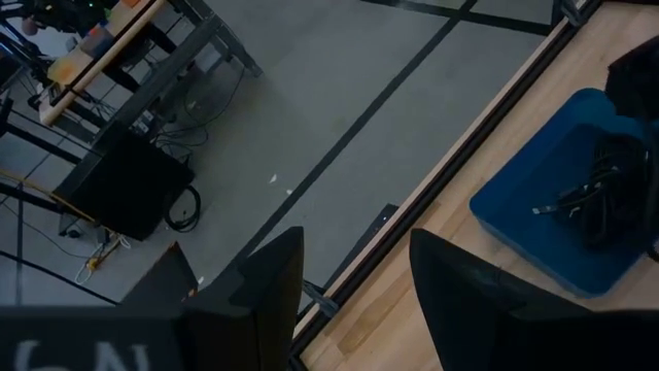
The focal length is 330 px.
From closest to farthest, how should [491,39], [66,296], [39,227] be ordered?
[491,39] < [66,296] < [39,227]

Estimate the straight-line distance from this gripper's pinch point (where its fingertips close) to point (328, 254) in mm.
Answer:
1574

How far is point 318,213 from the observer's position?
1.807 metres

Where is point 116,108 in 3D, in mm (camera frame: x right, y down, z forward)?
(-1874, -697, 2879)

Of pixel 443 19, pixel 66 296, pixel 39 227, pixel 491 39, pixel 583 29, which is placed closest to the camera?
pixel 583 29

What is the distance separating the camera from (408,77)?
2001mm

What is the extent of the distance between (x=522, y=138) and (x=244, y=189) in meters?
1.850

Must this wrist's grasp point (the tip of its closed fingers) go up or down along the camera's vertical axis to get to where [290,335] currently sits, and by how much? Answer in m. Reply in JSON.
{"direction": "down", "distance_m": 0.019}

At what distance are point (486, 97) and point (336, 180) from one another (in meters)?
0.887

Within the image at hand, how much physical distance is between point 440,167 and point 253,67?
2.491m

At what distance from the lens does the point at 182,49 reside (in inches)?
88.70

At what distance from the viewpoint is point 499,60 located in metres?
1.761

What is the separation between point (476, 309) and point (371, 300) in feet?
1.679

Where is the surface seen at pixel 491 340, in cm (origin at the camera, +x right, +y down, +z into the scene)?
(3.1, 2.9, 6.4)

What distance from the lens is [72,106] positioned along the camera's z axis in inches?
86.85

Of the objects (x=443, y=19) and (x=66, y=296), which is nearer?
(x=443, y=19)

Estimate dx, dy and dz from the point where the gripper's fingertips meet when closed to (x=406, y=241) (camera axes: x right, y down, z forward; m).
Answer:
(0.118, 0.072, 0.463)

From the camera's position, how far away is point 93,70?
2.007 m

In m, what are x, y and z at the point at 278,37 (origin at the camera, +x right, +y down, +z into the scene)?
(-0.472, -1.337, 2.940)

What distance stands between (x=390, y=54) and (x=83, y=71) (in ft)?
6.377

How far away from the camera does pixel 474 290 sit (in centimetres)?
6.9

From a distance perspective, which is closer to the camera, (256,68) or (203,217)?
(203,217)

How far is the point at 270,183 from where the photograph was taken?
2.095m

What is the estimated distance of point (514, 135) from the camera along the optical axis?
0.575 meters

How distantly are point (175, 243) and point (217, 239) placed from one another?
0.383 metres

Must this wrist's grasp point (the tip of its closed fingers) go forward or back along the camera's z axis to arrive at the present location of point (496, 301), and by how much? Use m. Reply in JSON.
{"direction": "back", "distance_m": 0.047}
